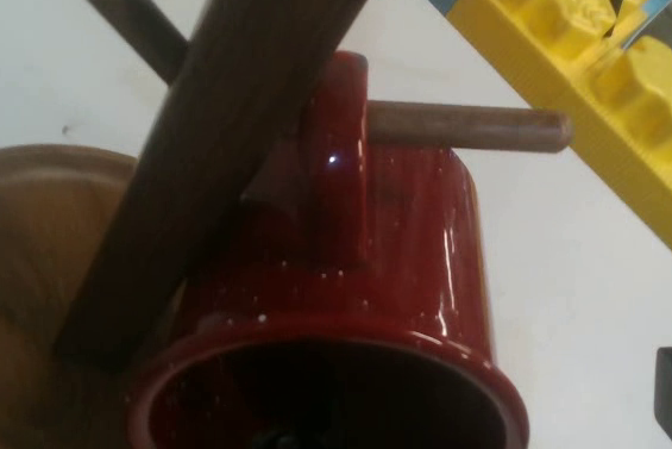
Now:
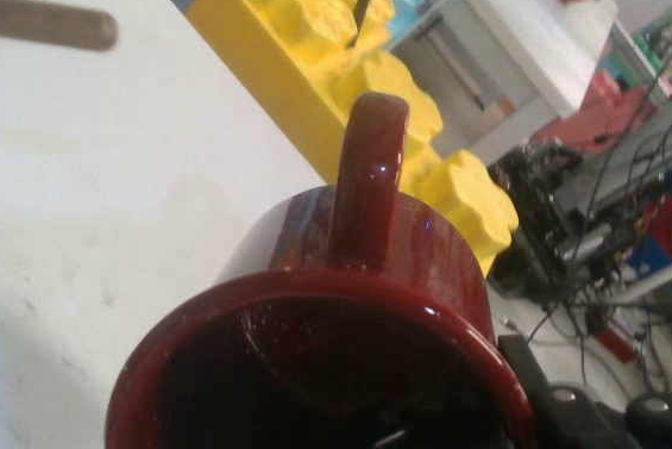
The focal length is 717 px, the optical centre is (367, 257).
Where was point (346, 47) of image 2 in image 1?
[604, 37]
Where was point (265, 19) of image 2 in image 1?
[521, 22]
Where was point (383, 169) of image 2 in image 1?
moved
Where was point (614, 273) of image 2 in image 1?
out of view
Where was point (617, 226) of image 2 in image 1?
out of view
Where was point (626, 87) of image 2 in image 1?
out of view
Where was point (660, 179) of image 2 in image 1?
out of view
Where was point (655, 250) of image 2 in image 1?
out of view
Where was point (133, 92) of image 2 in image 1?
hidden
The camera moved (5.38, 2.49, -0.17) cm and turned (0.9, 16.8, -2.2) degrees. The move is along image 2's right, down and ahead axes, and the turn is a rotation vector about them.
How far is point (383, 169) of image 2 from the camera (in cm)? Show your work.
Same point in image 1: it moved, so can't triangulate
Depth by eye ≈ 13.3 cm
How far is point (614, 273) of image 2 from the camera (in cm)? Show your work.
Same point in image 1: out of view, so can't triangulate
Depth by eye ≈ 234.6 cm
